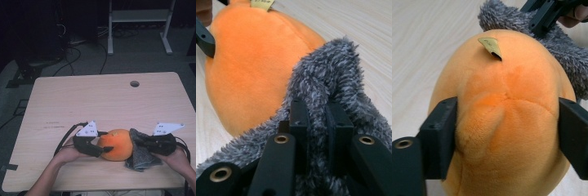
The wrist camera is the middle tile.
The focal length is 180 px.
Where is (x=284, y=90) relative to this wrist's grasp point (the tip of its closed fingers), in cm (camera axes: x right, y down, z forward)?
(-1.6, -1.2, 1.3)

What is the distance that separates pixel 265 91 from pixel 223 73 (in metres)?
0.050

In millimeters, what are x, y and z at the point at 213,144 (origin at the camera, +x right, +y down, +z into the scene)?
(-85, 50, 187)

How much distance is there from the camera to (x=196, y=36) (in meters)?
0.138

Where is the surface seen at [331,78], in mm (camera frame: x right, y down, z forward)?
(19, -10, 92)

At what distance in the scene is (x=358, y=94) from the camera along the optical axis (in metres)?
0.093

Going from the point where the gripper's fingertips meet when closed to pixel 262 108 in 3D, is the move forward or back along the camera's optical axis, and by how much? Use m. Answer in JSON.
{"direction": "forward", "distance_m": 0.020}

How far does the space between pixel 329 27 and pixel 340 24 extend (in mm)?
23

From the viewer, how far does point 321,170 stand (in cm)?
8.0

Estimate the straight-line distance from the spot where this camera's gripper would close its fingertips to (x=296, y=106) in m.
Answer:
0.026

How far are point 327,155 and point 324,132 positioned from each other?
0.010m

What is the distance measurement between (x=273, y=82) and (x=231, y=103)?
0.049 m

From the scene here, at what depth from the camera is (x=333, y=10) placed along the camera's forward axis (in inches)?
14.63

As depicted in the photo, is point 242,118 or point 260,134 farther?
point 242,118

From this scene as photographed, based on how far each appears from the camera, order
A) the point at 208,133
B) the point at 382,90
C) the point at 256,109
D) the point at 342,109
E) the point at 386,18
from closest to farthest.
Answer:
the point at 342,109 → the point at 256,109 → the point at 208,133 → the point at 382,90 → the point at 386,18

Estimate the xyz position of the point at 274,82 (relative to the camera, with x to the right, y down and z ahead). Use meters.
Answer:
(-0.014, -0.011, 0.128)

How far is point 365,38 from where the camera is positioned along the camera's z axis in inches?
11.55

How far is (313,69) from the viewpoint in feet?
0.303

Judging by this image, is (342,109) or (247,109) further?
(247,109)

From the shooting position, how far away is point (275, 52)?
5.51 inches

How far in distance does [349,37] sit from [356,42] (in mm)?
20

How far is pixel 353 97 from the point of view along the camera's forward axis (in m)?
0.092

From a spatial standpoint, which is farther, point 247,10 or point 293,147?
point 247,10

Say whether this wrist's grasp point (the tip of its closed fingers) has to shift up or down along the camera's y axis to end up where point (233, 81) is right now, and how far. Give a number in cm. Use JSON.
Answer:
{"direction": "up", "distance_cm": 2.1}

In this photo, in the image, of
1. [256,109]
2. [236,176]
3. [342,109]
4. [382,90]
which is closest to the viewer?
[236,176]

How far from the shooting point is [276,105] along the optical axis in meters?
0.127
